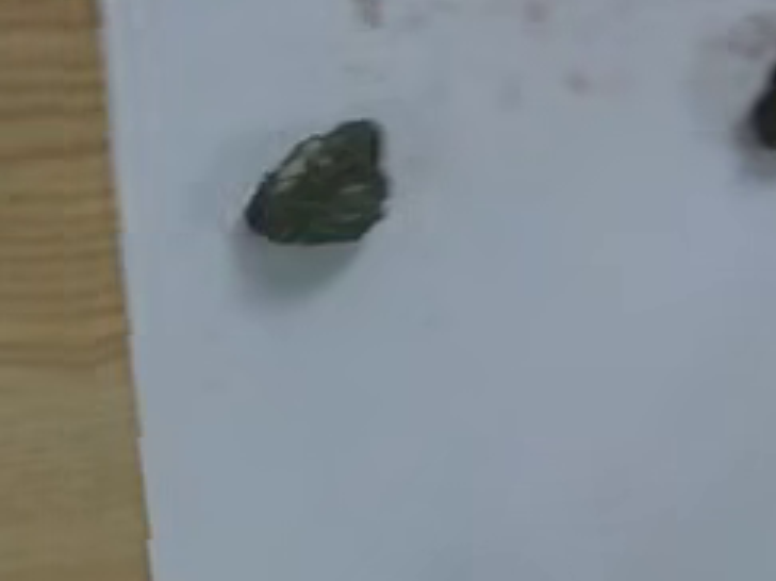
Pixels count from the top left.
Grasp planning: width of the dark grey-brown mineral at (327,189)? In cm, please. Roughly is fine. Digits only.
2
